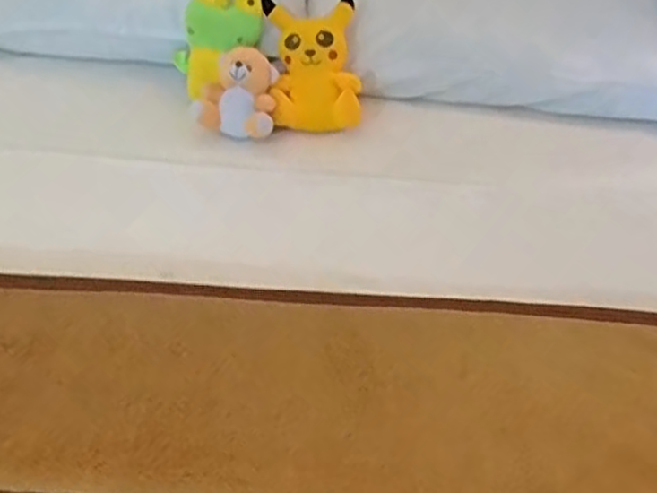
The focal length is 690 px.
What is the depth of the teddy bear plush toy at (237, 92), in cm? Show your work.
Opposite edges: (238, 47), (238, 139)
Real size ≈ 13.1 cm
Size in pixels = 139 - 47 = 92 px
Distance from the camera = focal length · real size / size in pixels = 690 · 13.1 / 92 = 98.2 cm
